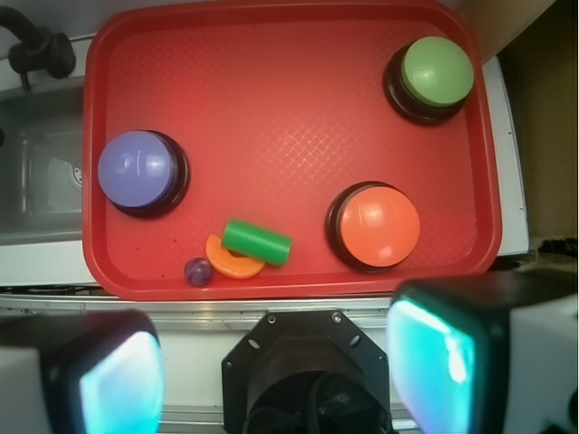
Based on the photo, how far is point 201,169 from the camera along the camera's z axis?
0.313 m

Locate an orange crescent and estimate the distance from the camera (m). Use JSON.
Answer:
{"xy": [233, 261], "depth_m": 0.297}

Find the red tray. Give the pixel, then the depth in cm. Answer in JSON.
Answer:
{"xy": [271, 109], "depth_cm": 31.8}

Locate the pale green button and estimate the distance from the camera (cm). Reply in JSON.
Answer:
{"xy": [435, 75], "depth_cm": 28.9}

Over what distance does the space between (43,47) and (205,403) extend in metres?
0.419

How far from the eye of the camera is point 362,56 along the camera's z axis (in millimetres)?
322

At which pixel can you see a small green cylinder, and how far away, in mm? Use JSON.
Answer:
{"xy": [257, 242], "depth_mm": 287}

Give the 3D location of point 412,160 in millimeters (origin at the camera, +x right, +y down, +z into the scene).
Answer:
(148, -65, 315)

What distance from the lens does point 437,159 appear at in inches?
12.40

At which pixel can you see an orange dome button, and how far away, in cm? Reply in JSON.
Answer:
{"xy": [375, 226], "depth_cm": 27.6}

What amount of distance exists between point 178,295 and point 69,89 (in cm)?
27.4

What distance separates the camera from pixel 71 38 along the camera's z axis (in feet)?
1.083

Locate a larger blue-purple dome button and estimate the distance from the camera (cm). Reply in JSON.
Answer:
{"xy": [141, 171], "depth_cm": 27.9}

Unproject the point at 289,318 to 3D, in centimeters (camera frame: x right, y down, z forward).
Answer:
(1.4, 9.4, 28.7)

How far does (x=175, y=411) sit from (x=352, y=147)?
33.4cm

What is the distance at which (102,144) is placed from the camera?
12.36 inches

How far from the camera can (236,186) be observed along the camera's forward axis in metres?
0.312

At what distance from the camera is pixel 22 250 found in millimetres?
319

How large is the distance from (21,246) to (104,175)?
15.0 cm

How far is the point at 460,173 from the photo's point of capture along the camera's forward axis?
315mm
